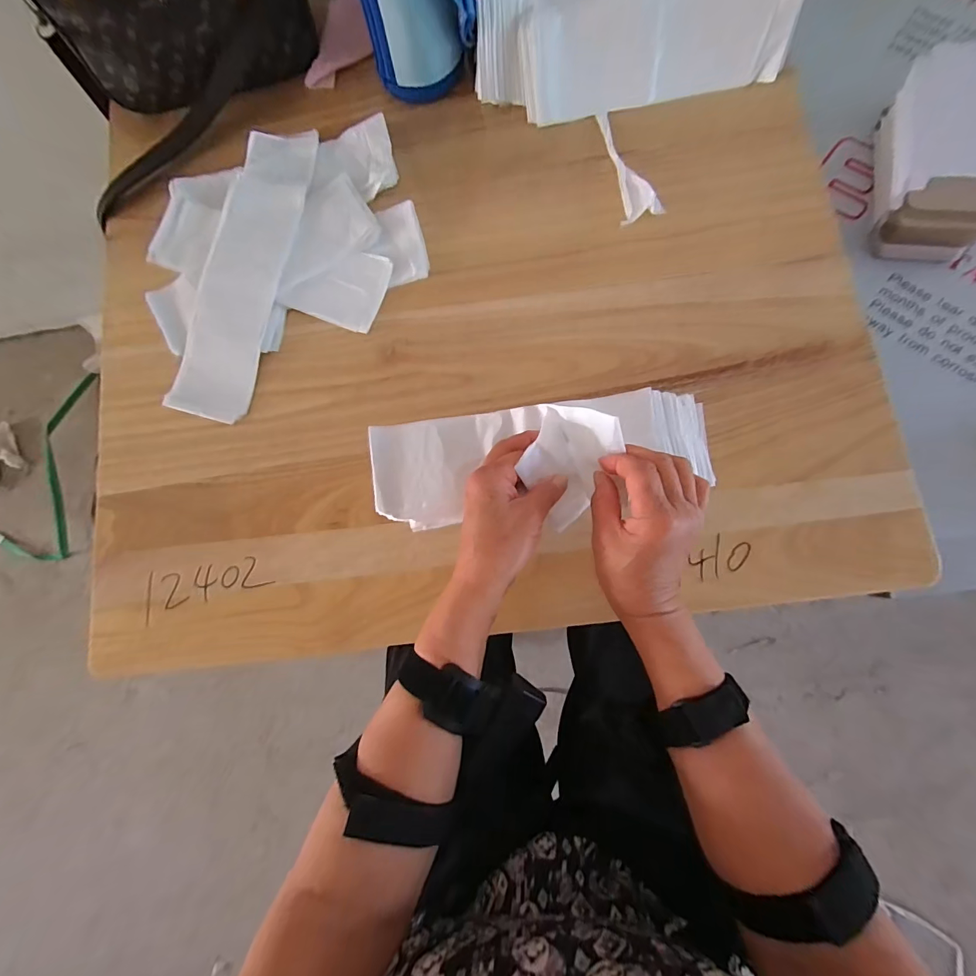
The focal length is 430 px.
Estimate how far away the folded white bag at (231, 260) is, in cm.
45.0
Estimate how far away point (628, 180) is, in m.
0.436
